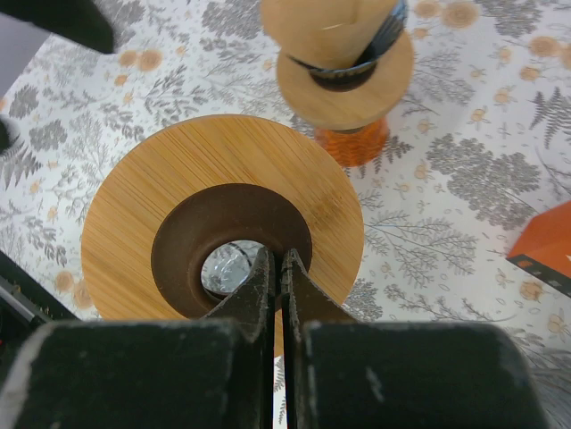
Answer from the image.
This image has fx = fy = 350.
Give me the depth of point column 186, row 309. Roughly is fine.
Its depth is about 15 cm.

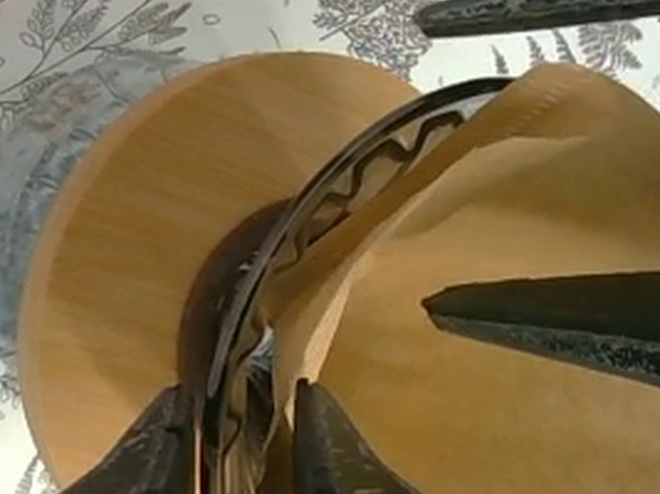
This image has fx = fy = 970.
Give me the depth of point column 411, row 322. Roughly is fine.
Its depth is about 19 cm.

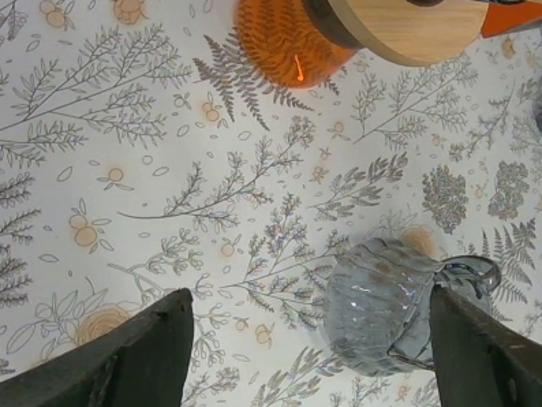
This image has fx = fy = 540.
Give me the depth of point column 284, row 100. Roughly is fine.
Its depth is about 41 cm.

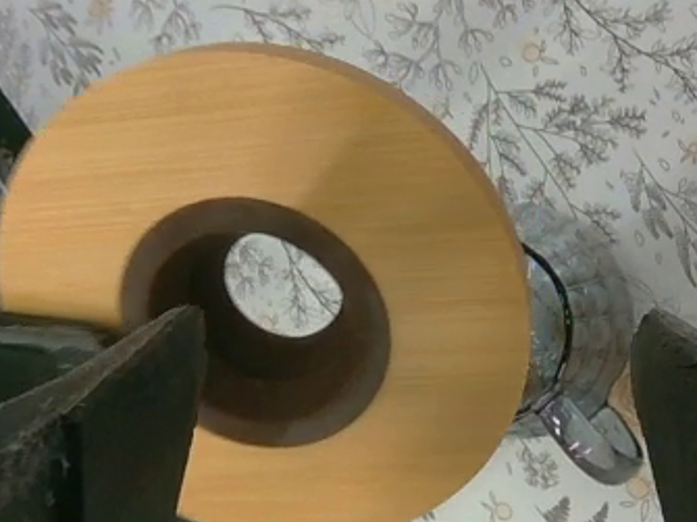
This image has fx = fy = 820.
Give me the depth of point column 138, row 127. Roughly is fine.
Its depth is about 17 cm.

